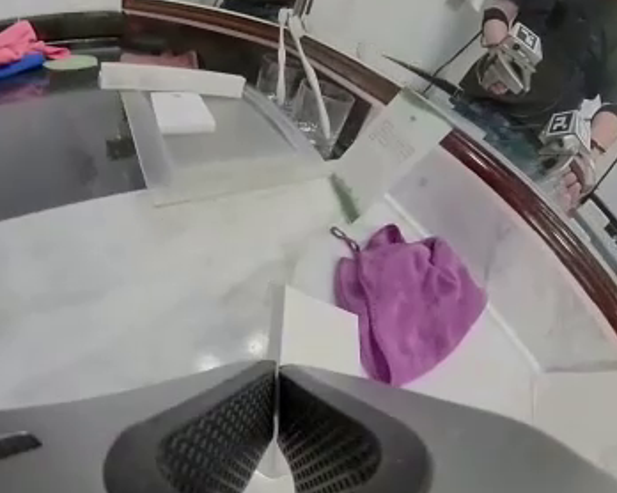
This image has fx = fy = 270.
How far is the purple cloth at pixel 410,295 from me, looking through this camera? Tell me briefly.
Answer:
229 mm or so.
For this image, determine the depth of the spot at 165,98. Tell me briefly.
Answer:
Somewhere near 259 mm.
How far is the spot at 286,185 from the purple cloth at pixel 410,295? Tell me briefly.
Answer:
Around 181 mm, point to point.
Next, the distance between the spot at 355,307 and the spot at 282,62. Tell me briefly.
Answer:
Estimated: 397 mm.
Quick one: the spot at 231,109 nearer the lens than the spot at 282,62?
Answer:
yes
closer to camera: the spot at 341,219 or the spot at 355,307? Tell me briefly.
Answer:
The spot at 355,307 sits closer.
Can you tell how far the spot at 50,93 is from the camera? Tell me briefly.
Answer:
I'd say 269 mm.
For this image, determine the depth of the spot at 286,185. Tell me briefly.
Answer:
Around 308 mm.
